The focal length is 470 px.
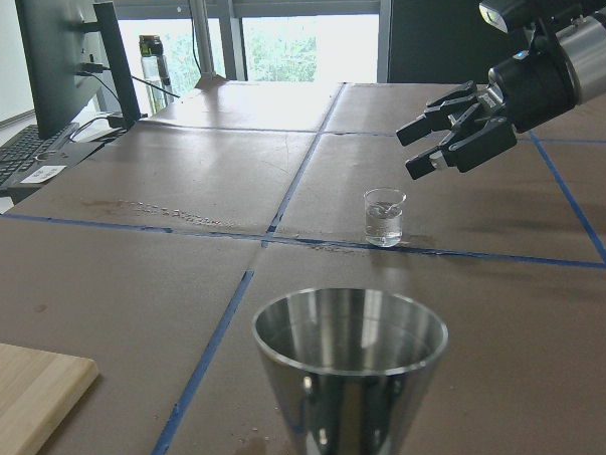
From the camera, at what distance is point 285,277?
0.52 m

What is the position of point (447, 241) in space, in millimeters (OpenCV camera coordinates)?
(178, 17, 573)

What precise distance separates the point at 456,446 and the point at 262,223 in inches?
14.75

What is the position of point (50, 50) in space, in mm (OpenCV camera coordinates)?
(-447, -314, 834)

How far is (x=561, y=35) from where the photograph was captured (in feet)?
1.34

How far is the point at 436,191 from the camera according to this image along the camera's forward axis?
0.69 m

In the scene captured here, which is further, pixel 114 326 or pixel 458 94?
pixel 458 94

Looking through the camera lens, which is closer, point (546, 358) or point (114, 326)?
point (546, 358)

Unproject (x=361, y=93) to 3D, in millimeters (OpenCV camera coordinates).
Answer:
(144, -331, 1163)

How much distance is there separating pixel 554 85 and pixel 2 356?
542mm

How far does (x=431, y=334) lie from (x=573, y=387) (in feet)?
0.82

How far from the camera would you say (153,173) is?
788mm

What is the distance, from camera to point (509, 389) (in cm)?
37.9

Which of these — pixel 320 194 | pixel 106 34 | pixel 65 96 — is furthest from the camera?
pixel 106 34

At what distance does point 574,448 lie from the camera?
332 mm

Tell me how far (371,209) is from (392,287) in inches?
4.09

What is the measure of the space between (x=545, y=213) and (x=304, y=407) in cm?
54.3

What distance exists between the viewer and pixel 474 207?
0.65 meters

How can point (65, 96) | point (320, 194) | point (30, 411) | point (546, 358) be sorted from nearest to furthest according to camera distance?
point (30, 411) → point (546, 358) → point (320, 194) → point (65, 96)

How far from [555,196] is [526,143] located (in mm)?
210

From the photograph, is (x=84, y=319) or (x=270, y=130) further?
(x=270, y=130)

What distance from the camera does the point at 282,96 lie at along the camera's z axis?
1.16m

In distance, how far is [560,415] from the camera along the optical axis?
14.01 inches
